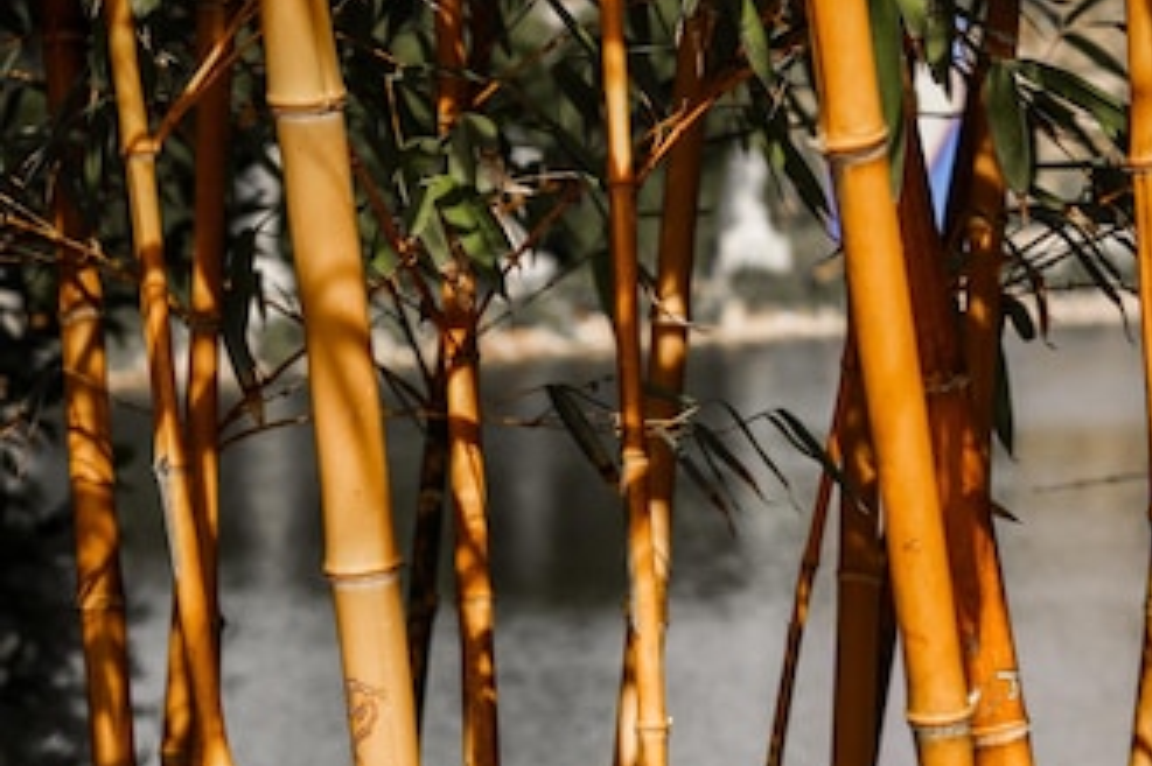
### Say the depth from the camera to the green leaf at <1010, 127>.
That's 2.47 m.

